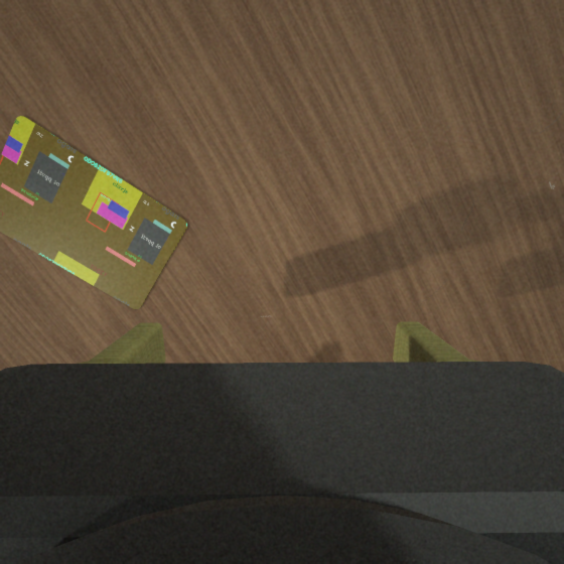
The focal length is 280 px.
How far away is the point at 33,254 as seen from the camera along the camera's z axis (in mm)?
141

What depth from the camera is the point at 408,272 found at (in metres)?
0.144

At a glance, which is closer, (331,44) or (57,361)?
(331,44)

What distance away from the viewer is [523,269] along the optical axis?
0.145 meters

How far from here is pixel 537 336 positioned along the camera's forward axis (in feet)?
0.503

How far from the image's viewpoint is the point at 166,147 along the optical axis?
130 mm

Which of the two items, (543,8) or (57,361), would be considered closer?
(543,8)

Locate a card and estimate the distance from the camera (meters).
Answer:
(84, 215), 0.136 meters

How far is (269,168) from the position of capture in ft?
0.435

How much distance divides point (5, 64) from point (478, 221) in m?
0.224

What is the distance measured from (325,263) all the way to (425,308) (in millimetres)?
58

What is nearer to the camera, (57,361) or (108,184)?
(108,184)

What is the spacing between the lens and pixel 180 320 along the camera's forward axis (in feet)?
0.490

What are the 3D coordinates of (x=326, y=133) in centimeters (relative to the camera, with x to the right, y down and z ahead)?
(2.0, -6.7, 12.9)

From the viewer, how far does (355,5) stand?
0.118 metres

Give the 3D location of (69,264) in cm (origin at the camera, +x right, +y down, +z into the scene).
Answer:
(-10.5, -0.9, 14.1)

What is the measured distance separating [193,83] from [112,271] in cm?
9.5

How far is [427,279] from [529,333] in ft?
0.216
